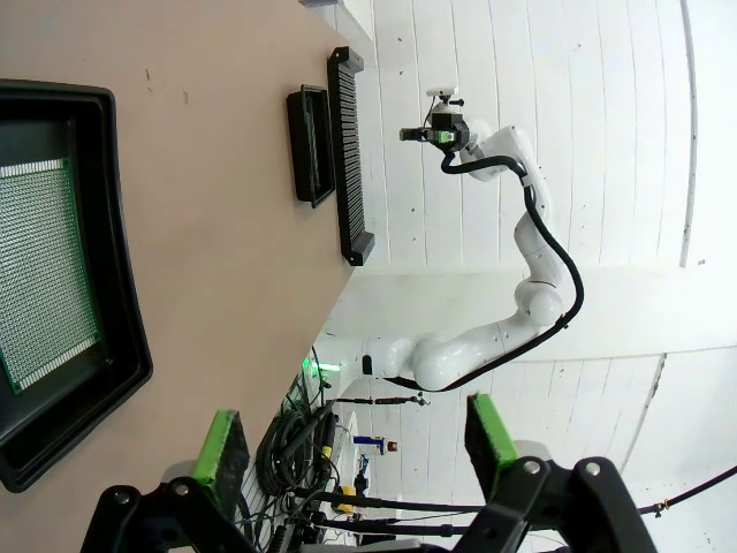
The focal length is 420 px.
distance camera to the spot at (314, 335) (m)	0.72
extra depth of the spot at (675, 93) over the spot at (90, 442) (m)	1.38
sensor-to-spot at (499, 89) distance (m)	1.79
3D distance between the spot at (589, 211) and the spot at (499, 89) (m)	0.77
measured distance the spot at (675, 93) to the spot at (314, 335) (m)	2.21
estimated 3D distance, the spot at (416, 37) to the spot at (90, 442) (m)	2.06
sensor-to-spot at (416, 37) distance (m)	1.77
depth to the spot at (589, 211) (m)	1.91
